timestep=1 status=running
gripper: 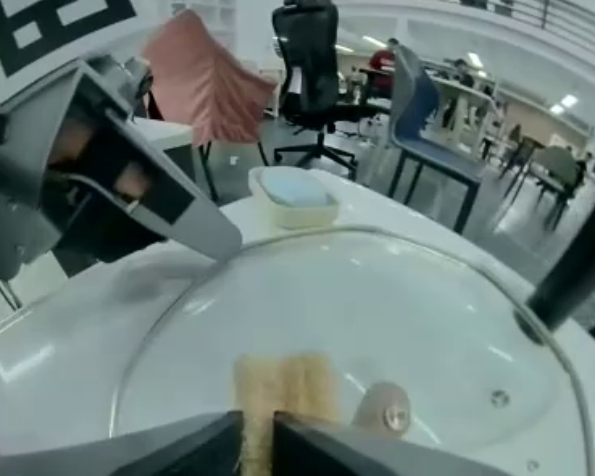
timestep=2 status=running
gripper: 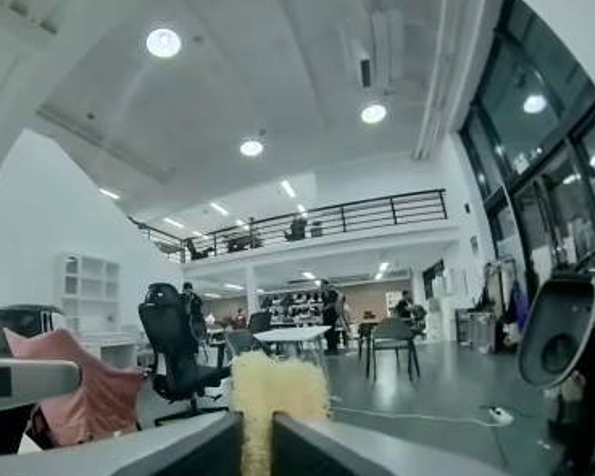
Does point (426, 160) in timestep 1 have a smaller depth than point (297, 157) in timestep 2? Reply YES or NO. YES.
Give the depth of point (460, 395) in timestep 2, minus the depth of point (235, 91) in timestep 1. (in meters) 0.627 m.
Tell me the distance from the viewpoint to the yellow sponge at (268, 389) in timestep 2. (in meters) 0.101 m.
